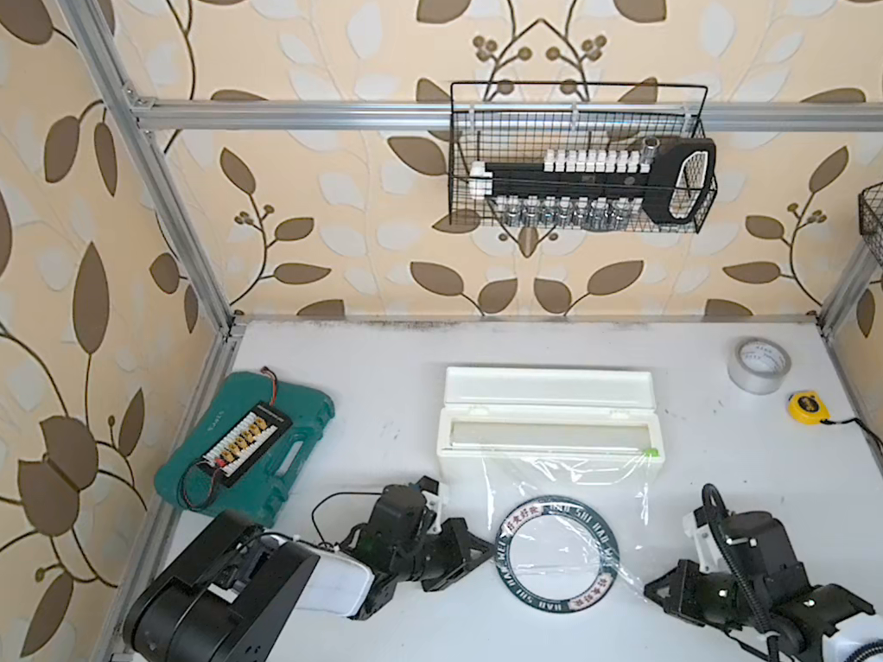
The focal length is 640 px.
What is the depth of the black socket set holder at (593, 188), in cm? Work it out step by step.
Real size ≈ 10.4 cm
Edges: (593, 150), (593, 225)
Size in pixels = 225 - 150 = 75 px
Depth = focal length · real size / size in pixels = 640 · 10.4 / 75 = 88.7 cm
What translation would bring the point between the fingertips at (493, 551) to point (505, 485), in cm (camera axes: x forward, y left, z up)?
2.0, -1.7, 9.2
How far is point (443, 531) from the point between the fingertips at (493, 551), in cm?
10.5
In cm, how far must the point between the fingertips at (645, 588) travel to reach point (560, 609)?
11.9
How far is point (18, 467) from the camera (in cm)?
74.3
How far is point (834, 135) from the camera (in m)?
0.966
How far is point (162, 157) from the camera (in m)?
1.006
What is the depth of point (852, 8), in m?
0.832
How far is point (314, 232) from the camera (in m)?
1.118
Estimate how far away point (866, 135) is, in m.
0.978
